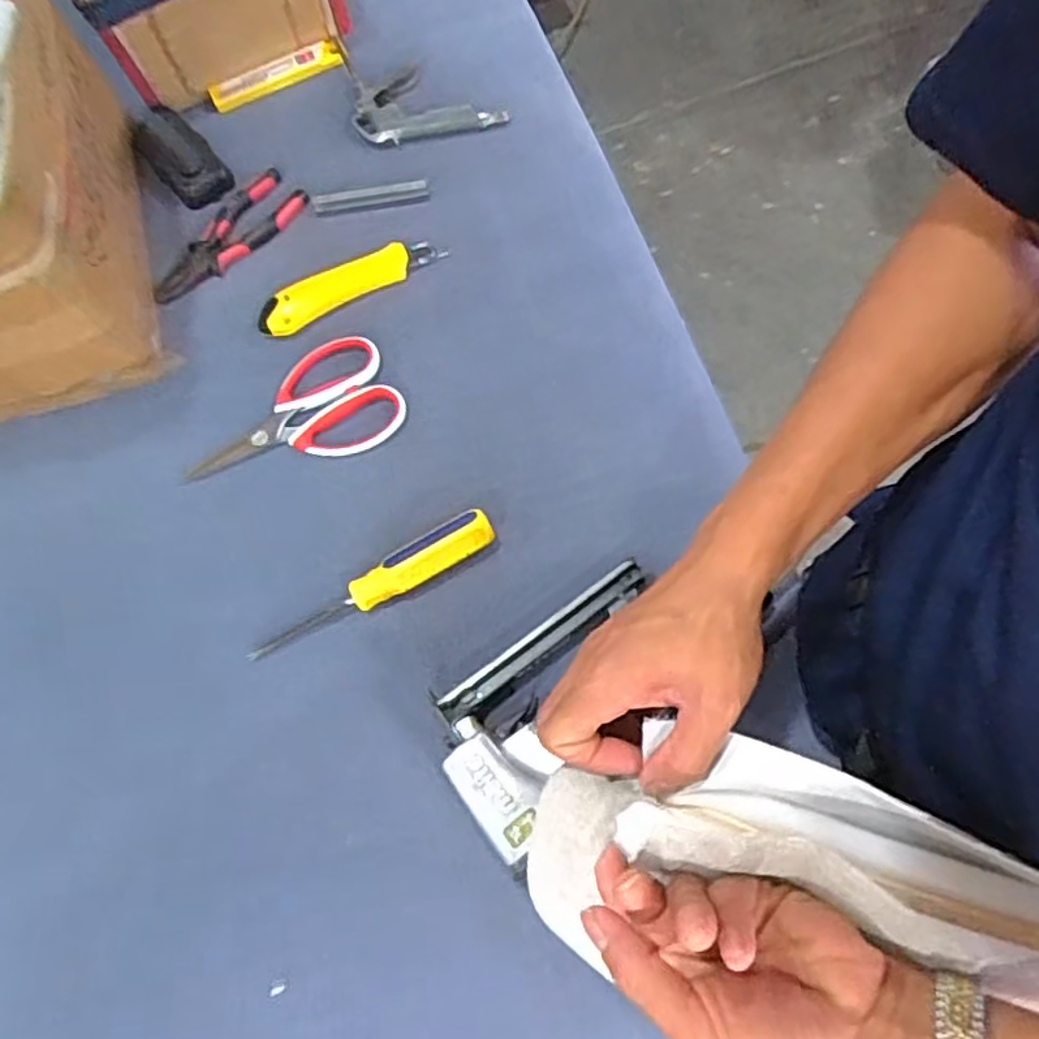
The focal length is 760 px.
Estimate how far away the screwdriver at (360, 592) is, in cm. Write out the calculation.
Opposite edges: (251, 659), (491, 521)
Actual size across the view ≈ 20.5 cm
Size in pixels = sqrt((491 - 251)^2 + (659 - 521)^2) = 277 px
Distance from the camera = focal length * actual size / size in pixels = 760 * 20.5 / 277 = 56.2 cm
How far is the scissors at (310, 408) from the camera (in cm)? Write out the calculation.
Opposite edges: (189, 481), (385, 383)
Actual size across the view ≈ 17.8 cm
Size in pixels = sqrt((385 - 189)^2 + (481 - 383)^2) = 219 px
Distance from the camera = focal length * actual size / size in pixels = 760 * 17.8 / 219 = 61.8 cm
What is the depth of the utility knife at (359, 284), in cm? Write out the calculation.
Opposite edges: (257, 327), (429, 243)
Actual size across the view ≈ 16.4 cm
Size in pixels = sqrt((429 - 257)^2 + (327 - 243)^2) = 191 px
Distance from the camera = focal length * actual size / size in pixels = 760 * 16.4 / 191 = 65.3 cm
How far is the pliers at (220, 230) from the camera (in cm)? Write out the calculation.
Opposite edges: (160, 304), (302, 191)
Actual size across the view ≈ 16.5 cm
Size in pixels = sqrt((302 - 160)^2 + (304 - 191)^2) = 181 px
Distance from the camera = focal length * actual size / size in pixels = 760 * 16.5 / 181 = 69.3 cm
